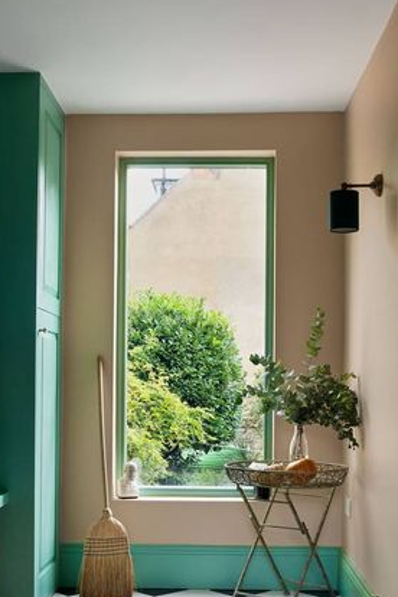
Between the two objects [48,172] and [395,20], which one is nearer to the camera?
[395,20]

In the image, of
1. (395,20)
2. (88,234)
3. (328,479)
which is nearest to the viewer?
(395,20)

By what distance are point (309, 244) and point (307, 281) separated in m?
0.20

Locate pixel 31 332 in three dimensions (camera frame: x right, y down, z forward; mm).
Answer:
(-777, 158, 4019)

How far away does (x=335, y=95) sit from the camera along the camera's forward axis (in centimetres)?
444

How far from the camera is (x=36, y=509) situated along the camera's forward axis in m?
3.98

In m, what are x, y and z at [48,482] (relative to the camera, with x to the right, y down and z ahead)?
(-0.75, 0.91, 4.26)

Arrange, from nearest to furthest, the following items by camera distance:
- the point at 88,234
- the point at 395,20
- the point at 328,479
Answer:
1. the point at 395,20
2. the point at 328,479
3. the point at 88,234

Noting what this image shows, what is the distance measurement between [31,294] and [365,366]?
157cm

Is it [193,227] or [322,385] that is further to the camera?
[193,227]

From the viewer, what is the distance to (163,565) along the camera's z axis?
4478mm

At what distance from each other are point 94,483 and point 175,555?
57 centimetres

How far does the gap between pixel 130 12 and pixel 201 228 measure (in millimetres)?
1573

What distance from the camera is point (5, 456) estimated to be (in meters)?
3.97

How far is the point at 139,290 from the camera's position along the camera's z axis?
4.81 m

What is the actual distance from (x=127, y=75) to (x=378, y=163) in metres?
1.27

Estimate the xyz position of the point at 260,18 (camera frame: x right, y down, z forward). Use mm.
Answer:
(241, -1095, 3512)

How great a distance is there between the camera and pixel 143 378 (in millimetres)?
4739

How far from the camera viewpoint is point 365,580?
371 cm

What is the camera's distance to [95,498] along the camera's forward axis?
4.54 m

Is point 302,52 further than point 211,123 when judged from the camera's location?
No

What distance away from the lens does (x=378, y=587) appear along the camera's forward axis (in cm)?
340

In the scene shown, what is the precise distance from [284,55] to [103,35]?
2.61 feet
